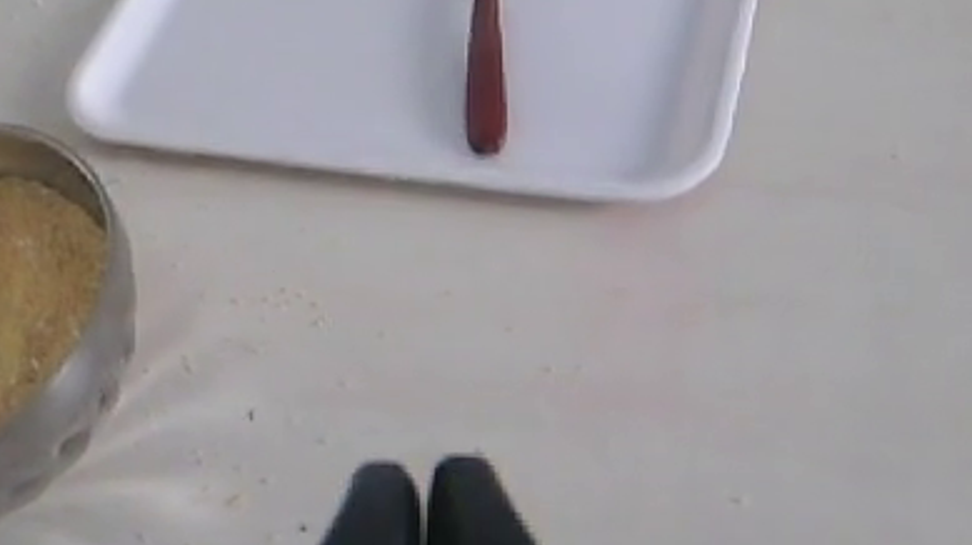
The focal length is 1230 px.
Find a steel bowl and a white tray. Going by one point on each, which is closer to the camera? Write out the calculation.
Steel bowl: pixel (21, 458), depth ~ 34.2 cm
White tray: pixel (288, 28), depth ~ 51.1 cm
Compare the depths: 34.2 < 51.1
Answer: steel bowl
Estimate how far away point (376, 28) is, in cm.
50.2
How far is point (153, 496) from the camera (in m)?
0.39
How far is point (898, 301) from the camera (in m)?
0.39
